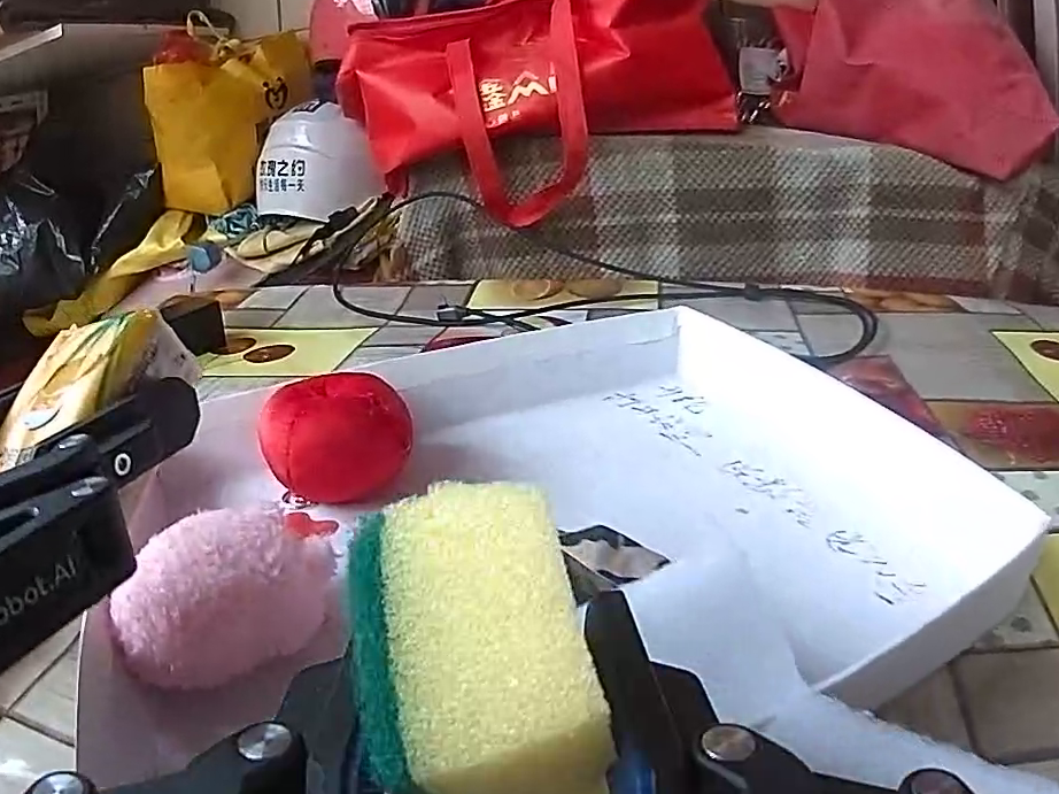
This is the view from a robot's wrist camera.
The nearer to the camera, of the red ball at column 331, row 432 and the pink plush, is the pink plush.
